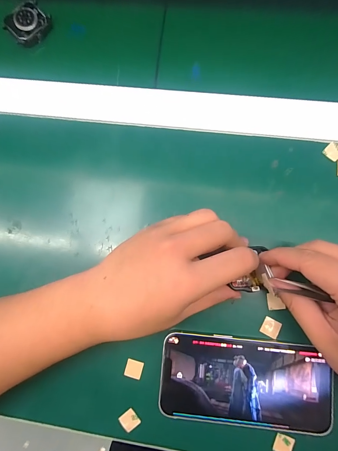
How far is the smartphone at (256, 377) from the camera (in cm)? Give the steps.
Edges: (161, 372), (332, 392)
Physical size parallel to the image plane ≈ 15.0 cm
Apparent size = √((332 - 161)² + (392 - 372)²) = 172 px
Focal length ≈ 260 px
Depth = focal length · physical size / apparent size = 260 · 15.0 / 172 = 22.7 cm
